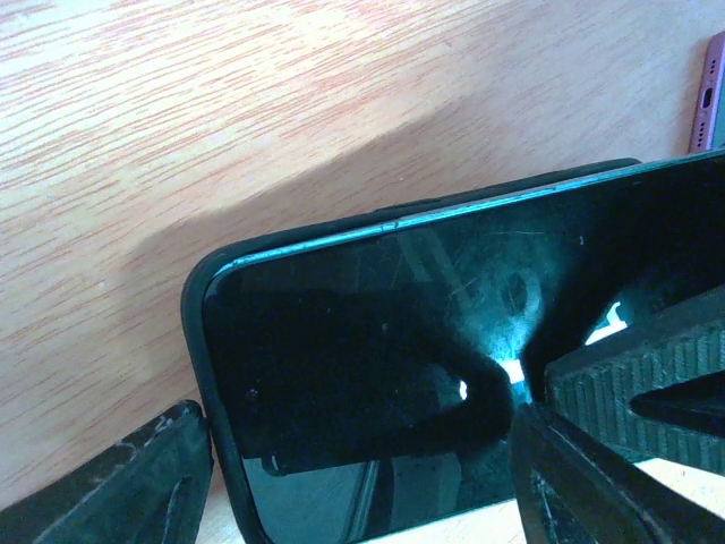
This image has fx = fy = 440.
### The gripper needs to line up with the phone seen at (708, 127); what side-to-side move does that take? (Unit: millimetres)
139 millimeters right.

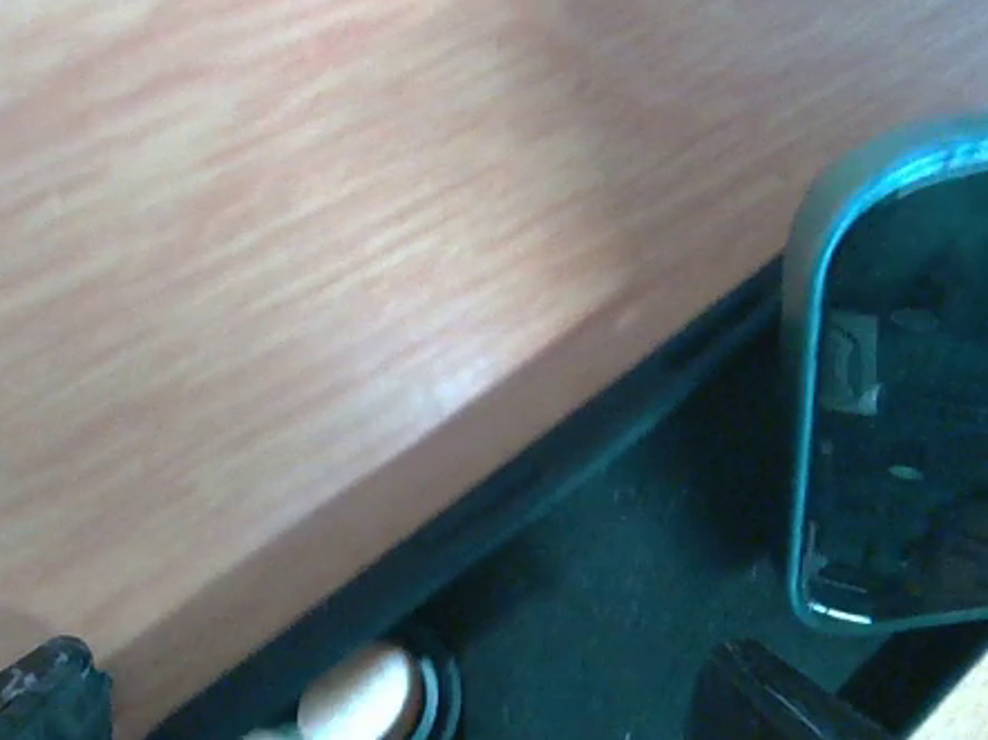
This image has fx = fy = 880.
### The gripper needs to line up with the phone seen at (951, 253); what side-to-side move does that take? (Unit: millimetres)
55 millimeters right.

